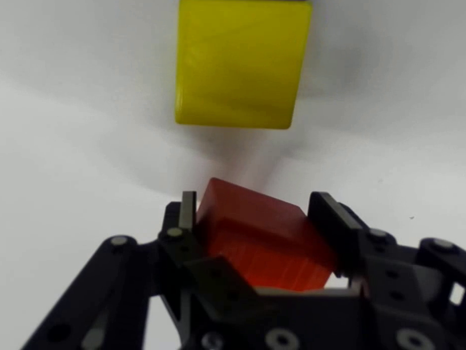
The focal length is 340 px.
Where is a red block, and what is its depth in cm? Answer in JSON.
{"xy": [255, 228], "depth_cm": 13.6}
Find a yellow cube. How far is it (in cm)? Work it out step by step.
Position in the image: (242, 34)
Edge pixels: (177, 60), (300, 65)
Apparent span = sqrt((300 - 177)**2 + (65 - 60)**2) = 123 px
Real span ~ 4.8 cm
Distance = focal length * real span / apparent span = 340 * 4.8 / 123 = 13.3 cm
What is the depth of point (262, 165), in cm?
20.9
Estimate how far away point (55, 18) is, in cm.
17.9
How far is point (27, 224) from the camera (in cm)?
23.6
